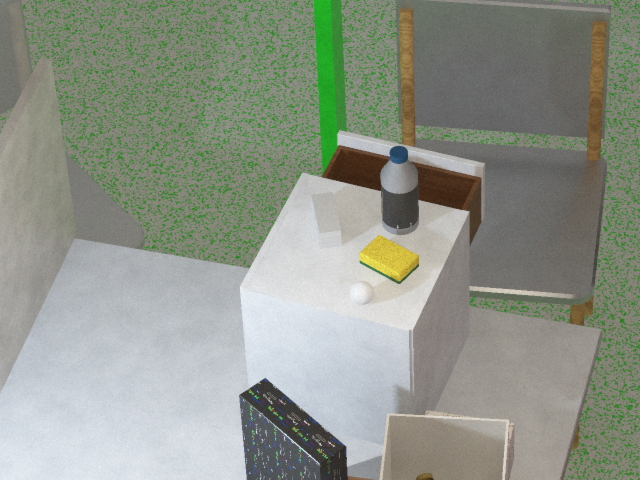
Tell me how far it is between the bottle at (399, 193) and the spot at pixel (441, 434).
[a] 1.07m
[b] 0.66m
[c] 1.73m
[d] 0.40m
d
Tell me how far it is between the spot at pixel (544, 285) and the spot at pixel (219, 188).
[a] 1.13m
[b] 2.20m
a
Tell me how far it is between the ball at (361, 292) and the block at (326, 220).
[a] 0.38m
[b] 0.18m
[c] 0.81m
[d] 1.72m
b
